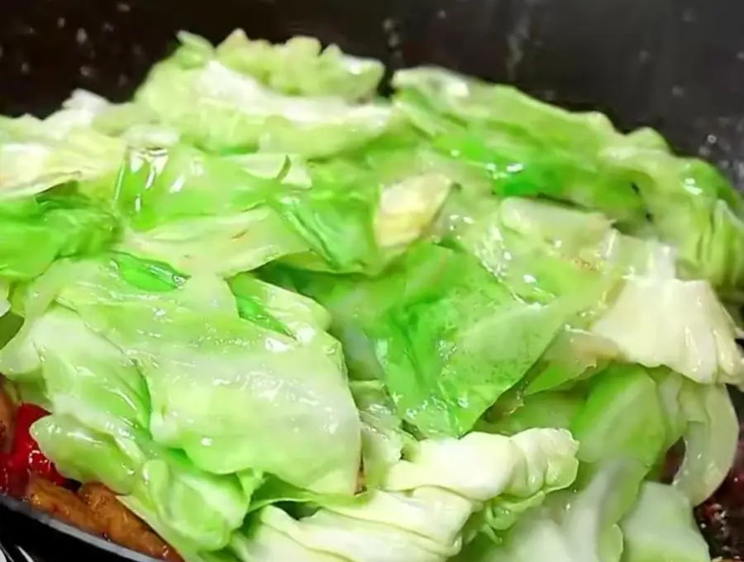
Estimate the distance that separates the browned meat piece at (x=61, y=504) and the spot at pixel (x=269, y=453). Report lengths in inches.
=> Approximately 2.9 inches
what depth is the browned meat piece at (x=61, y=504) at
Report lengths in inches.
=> Approximately 22.0 inches
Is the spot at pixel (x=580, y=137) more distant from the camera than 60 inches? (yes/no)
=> No
